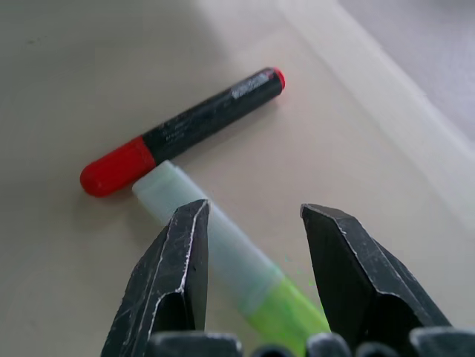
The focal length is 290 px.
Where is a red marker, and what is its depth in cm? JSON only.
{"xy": [185, 130], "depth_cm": 14.0}
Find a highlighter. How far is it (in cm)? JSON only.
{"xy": [231, 271], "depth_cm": 11.6}
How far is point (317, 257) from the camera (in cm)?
8.4
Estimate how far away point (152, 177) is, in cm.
12.9
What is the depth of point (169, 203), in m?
0.12
